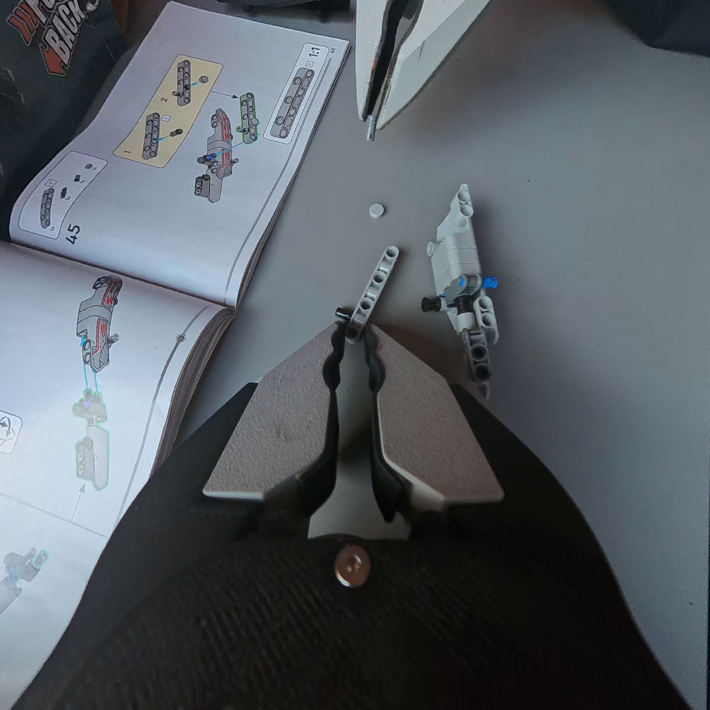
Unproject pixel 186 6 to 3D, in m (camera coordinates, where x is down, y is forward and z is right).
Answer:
(-0.236, 0.204, -0.115)

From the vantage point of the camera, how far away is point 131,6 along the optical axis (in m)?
0.204

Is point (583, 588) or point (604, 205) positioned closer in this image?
point (583, 588)

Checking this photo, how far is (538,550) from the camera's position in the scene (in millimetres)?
55

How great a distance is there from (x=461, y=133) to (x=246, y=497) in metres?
0.224

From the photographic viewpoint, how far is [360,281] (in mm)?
162

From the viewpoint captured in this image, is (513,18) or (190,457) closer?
(190,457)

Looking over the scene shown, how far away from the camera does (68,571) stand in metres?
0.122

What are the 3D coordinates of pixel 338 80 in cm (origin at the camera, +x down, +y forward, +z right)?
(-17.6, 19.3, -1.1)

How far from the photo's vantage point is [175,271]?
0.506 ft

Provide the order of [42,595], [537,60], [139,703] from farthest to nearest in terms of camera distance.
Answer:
1. [537,60]
2. [42,595]
3. [139,703]

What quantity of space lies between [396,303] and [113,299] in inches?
5.22

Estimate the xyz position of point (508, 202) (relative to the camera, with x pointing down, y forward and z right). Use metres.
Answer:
(-0.089, 0.175, 0.089)

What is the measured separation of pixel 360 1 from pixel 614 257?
17.3cm

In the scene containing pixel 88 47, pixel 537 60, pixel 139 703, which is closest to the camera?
pixel 139 703

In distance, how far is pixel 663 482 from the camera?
14.1 centimetres

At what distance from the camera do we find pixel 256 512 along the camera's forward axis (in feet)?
0.203

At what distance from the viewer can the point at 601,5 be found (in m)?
0.212

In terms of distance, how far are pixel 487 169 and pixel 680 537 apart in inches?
8.20

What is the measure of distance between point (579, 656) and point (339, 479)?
106 millimetres

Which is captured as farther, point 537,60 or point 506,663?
point 537,60

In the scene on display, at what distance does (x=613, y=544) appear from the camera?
134 millimetres

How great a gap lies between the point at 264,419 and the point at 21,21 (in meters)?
0.231
